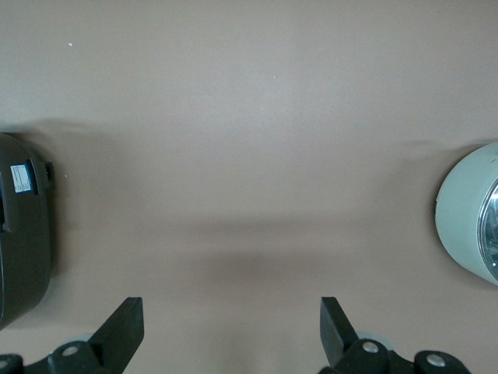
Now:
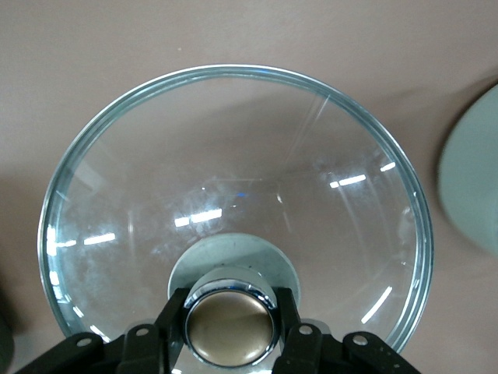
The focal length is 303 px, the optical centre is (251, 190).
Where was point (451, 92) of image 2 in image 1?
[449, 149]
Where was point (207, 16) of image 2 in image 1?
[299, 61]
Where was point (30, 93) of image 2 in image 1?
[157, 78]
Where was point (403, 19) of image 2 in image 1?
[423, 94]
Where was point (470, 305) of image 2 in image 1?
[447, 330]
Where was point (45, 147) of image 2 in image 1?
[150, 119]
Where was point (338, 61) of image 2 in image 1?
[377, 110]
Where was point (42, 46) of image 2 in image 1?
[180, 51]
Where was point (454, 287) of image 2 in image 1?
[436, 309]
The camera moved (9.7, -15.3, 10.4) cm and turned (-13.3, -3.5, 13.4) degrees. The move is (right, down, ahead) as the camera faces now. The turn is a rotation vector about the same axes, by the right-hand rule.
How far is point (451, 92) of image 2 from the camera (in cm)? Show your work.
Match in image 1: (449, 149)
Lens distortion: small
With the camera's turn undone = (449, 149) rotated by (13.3, 3.5, -13.4) degrees = (469, 16)
Disparity in y = 16 - 92 = -76 px
Pixels from centre = 16 - 190 = -174 px
Depth = (focal length · move down - pixels from centre · move ahead) / disparity = (303 · (-15.3) - (-174) · 10.4) / (-76) = (-4635.9 - (-1809.6)) / (-76) = -2826.3 / (-76) = 37.2 cm
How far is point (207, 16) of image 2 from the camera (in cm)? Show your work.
Match in image 1: (299, 61)
Lens distortion: small
With the camera's turn undone = (299, 61) rotated by (13.3, 3.5, -13.4) degrees = (281, -46)
Disparity in x = 281 - 207 = 74 px
Pixels from centre = 281 - 251 = 30 px
Depth = (focal length · move right - pixels from centre · move ahead) / disparity = (303 · 9.7 - 30 · 10.4) / 74 = (2939.1 - 312) / 74 = 2627.1 / 74 = 35.5 cm
